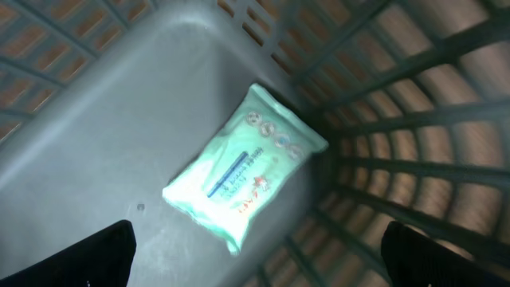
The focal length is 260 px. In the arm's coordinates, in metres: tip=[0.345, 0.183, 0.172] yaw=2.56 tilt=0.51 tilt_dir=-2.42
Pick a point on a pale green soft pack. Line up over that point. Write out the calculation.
Pale green soft pack: pixel (264, 143)
Spot straight below the gripper: (235, 189)
Gap right in the image ≈ 0.024 m
Gap up in the image ≈ 0.038 m
Image right, in the arm's axes = (cos(yaw), sin(yaw)) = (cos(2.56), sin(2.56)) = (-0.836, 0.549)
Image up, in the arm's axes = (-sin(yaw), cos(yaw)) = (-0.549, -0.836)
Move = gap right · image right + gap up · image up = 0.024 · (-0.836, 0.549) + 0.038 · (-0.549, -0.836) = (-0.041, -0.019) m
Goal = tip + move = (0.345, 0.183) + (-0.041, -0.019) = (0.304, 0.164) m
Length of the move = √((-0.041)² + (-0.019)²) = 0.045 m
Already lined up (within 0.02 m)? 0.045 ≥ 0.02, so no
